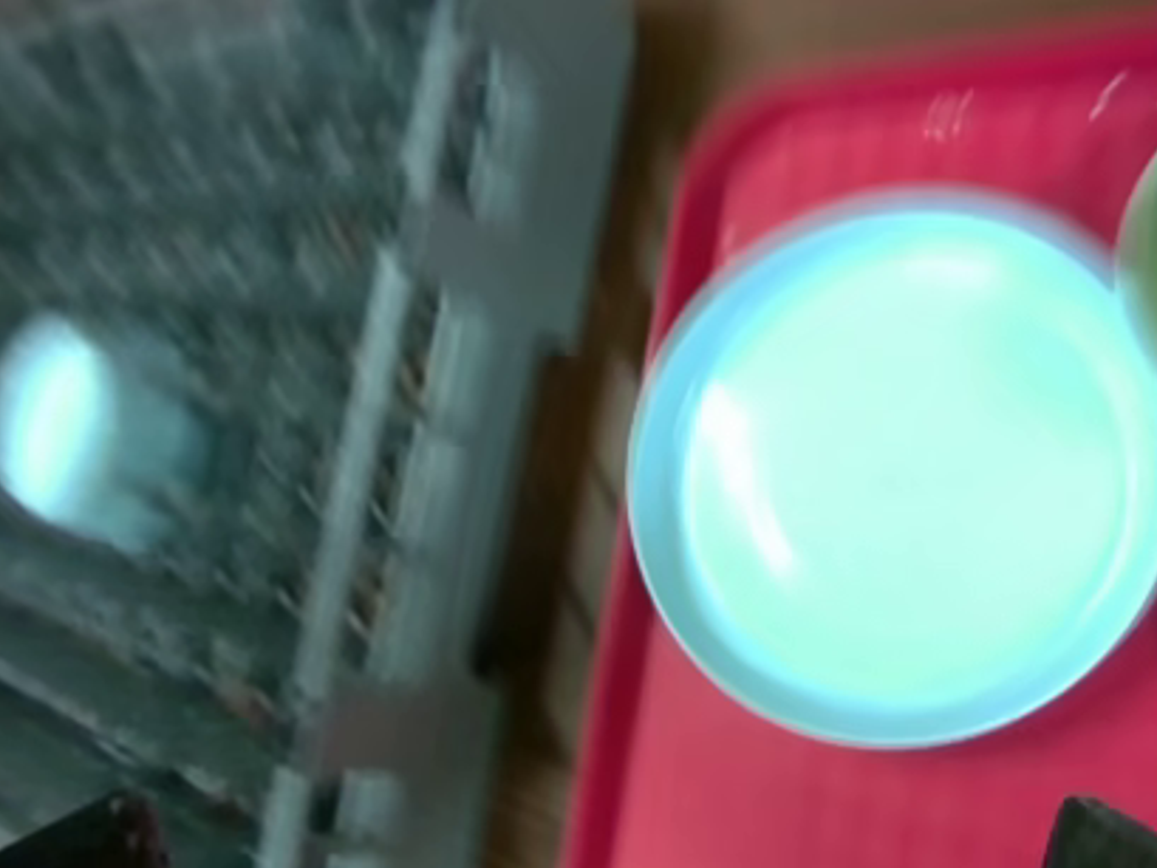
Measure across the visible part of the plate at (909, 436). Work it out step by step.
Physical size: about 19.0 cm
Edges: (783, 235), (1020, 717)
Size in the image = sqrt((1020 - 783)^2 + (717 - 235)^2) = 537 px
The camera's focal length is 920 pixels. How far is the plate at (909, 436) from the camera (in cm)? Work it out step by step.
Depth = focal length * physical size / size in the image = 920 * 19.0 / 537 = 32.6 cm
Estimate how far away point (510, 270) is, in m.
0.374
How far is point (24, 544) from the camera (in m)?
0.556
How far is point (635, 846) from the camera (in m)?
0.359
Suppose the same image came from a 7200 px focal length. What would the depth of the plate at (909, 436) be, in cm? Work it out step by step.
Depth = focal length * physical size / size in the image = 7200 * 19.0 / 537 = 254.7 cm
